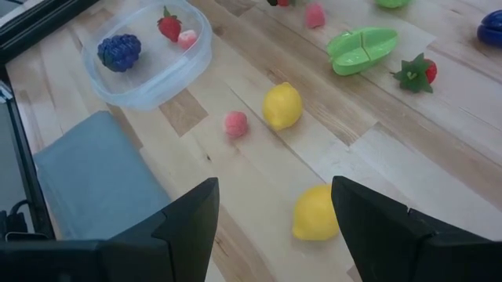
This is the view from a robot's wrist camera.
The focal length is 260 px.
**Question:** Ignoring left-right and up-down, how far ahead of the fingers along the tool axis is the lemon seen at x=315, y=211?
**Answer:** 8.1 centimetres in the pointing direction.

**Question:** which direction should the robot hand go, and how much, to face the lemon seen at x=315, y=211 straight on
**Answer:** Adjust 4.2 centimetres right and 7.2 centimetres down.

